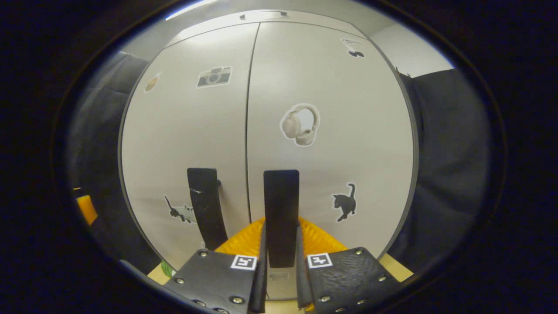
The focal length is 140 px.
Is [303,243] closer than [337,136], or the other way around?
[303,243]

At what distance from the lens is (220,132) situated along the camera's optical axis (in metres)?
0.122

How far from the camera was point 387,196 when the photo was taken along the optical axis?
12.9 centimetres

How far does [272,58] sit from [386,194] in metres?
0.229

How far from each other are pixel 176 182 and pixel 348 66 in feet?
0.850

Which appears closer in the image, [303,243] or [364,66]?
[303,243]

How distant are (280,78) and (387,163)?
0.524ft

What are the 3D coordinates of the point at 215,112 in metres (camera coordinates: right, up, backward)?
(-0.064, 0.054, -0.122)

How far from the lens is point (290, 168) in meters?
0.125

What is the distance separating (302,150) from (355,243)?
152 millimetres

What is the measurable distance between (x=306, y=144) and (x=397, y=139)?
12.3cm

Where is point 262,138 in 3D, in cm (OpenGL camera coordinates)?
(-1.5, 2.2, -12.4)

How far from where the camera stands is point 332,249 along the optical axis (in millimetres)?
70

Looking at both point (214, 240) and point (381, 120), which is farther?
point (381, 120)

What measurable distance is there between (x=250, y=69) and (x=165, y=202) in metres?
0.202

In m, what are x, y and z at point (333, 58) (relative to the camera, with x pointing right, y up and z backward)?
(0.070, 0.150, -0.126)

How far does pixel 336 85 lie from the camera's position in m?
0.125

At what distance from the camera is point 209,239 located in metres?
0.100

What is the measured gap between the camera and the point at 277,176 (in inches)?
3.79

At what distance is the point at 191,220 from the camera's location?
124 millimetres

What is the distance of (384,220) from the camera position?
0.426 feet
